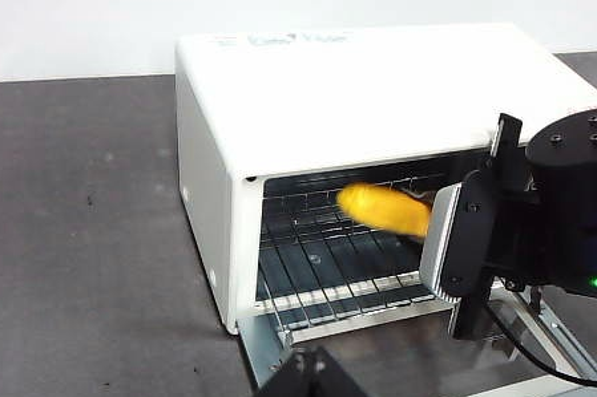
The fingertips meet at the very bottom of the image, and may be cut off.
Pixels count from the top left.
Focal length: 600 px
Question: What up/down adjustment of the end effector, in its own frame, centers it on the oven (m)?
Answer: Up: 0.011 meters

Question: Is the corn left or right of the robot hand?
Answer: Right

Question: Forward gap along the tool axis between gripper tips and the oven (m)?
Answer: Approx. 0.383 meters

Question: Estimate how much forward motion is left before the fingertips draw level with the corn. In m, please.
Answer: Approx. 0.324 meters

